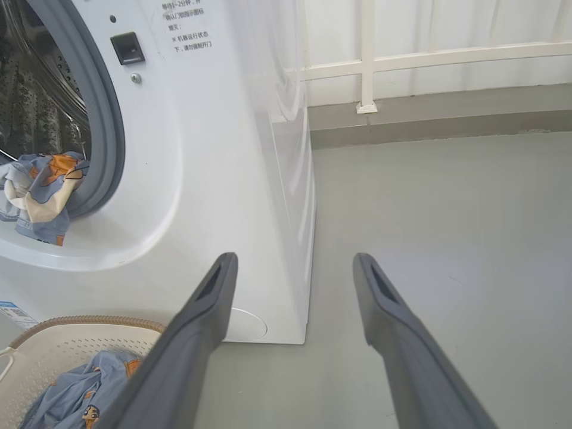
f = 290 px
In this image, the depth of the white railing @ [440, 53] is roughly 0.89 m.
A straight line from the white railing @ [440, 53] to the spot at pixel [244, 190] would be 0.93 m long.
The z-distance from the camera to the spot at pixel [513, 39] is 0.87 m.
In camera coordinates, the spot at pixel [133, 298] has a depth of 0.44 m.
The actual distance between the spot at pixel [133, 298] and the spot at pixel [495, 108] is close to 1.11 m.
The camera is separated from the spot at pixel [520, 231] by 0.60 m.
